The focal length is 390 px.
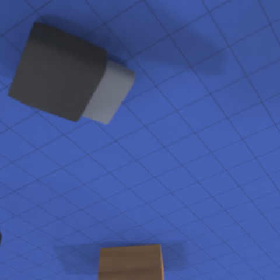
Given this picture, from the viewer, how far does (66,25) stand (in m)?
0.120

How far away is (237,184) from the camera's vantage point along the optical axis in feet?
0.584

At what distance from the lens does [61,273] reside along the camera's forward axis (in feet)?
0.788

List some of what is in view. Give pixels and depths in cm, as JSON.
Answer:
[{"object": "plug", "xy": [69, 76], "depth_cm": 11.9}]

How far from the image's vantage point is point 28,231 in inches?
8.07

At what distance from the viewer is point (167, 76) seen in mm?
134

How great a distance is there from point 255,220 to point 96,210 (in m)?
0.083

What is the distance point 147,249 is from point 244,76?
12.1 cm

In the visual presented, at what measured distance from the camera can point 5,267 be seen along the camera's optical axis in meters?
0.233

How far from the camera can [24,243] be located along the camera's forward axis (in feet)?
0.702

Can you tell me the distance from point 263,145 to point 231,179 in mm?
25

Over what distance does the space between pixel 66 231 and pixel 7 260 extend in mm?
48

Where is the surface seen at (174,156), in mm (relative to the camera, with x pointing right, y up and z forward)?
(15, -7, 164)

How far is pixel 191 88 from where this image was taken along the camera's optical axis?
13.8 centimetres

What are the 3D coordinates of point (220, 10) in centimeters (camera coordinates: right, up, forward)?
(2.4, 3.9, 11.6)
